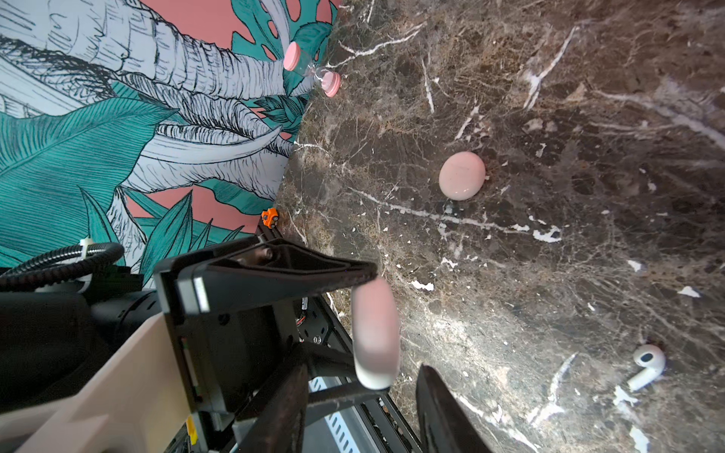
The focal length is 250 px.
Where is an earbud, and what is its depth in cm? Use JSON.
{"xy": [648, 354], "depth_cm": 16.6}
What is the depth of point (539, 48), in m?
0.249
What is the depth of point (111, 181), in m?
0.500
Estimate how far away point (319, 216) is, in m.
0.497
